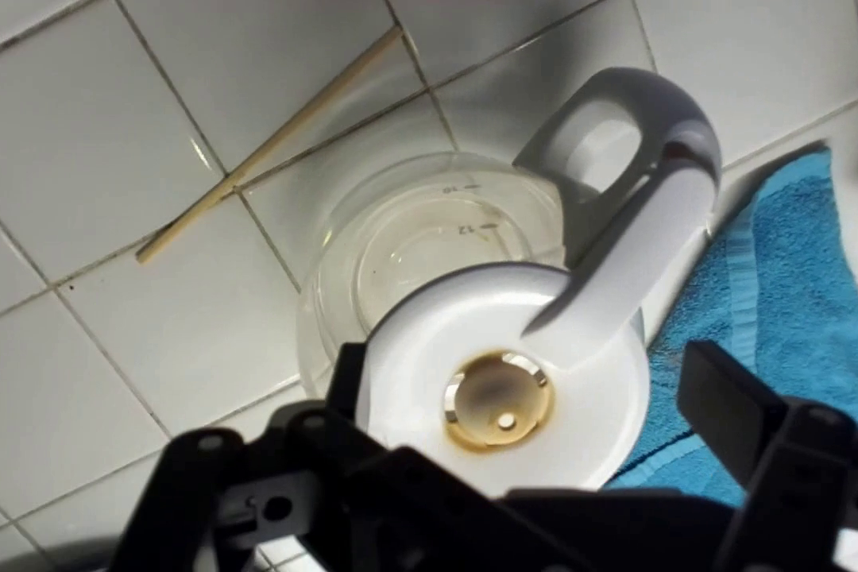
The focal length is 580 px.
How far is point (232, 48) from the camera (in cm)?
27.7
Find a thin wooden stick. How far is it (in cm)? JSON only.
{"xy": [271, 146], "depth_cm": 29.2}
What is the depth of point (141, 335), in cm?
32.2
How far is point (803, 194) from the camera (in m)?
0.328
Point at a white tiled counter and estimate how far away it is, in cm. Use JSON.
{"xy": [199, 357], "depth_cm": 33.0}
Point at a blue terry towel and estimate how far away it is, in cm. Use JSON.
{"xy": [787, 287], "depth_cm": 33.9}
